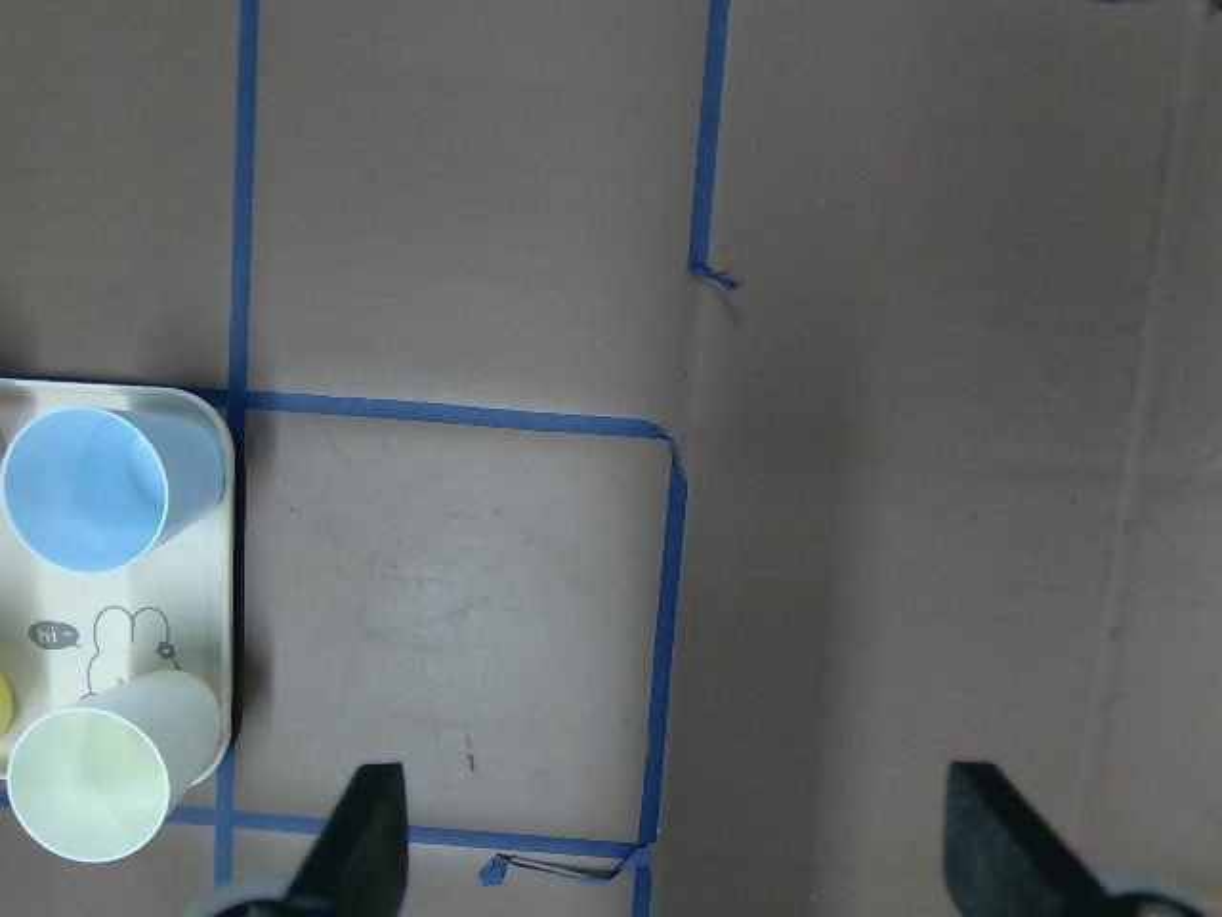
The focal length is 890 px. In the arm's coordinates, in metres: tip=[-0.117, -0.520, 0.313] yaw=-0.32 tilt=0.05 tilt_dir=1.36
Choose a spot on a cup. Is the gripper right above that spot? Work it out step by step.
Cup: at (104, 765)
Spot straight below the gripper: (647, 531)
Error right in the image ≈ -0.294 m
Error up in the image ≈ -0.117 m
Image right, in the arm's axes = (cos(yaw), sin(yaw)) = (cos(-0.32), sin(-0.32)) = (0.949, -0.315)
Image up, in the arm's axes = (-sin(yaw), cos(yaw)) = (0.315, 0.949)
Move = error right × image right + error up × image up = -0.294 × (0.949, -0.315) + (-0.117) × (0.315, 0.949) = (-0.316, -0.018) m
New position = tip + move = (-0.117, -0.520) + (-0.316, -0.018) = (-0.433, -0.538) m
Length of the move = √((-0.316)² + (-0.018)²) = 0.317 m
Lined up (within 0.02 m)? 0.317 ≥ 0.02, so no
